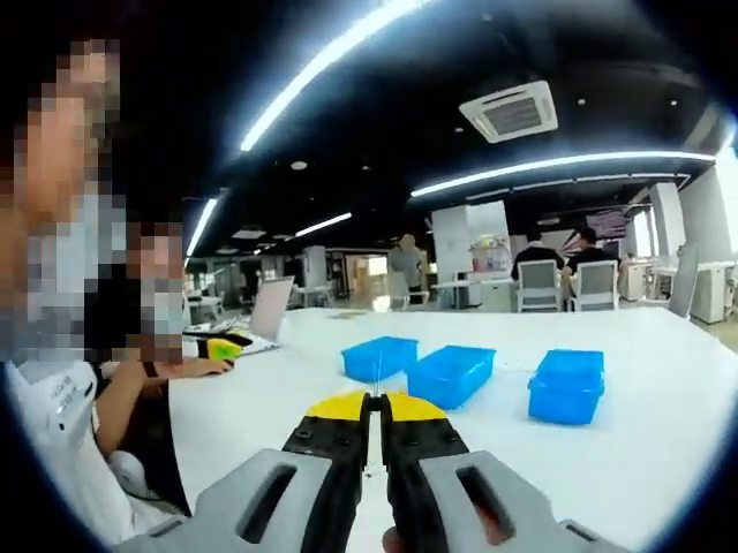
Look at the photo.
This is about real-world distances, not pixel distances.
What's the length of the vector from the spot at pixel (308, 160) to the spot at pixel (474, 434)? about 3.46 m
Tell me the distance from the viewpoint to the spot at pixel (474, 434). about 0.26 m
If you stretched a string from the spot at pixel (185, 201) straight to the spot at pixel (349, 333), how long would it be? about 4.29 m
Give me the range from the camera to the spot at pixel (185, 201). about 3.23 m
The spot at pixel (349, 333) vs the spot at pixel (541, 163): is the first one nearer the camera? yes
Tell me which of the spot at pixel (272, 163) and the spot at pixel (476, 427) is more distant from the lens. the spot at pixel (272, 163)
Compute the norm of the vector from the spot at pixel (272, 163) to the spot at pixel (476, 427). about 3.56 m
